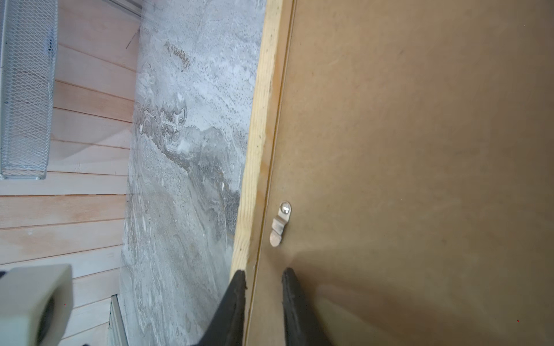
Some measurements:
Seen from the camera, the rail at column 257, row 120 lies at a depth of 4.5 in.
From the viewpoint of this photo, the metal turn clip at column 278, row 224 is 4.1 in away.
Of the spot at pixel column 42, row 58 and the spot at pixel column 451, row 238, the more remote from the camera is the spot at pixel column 42, row 58.
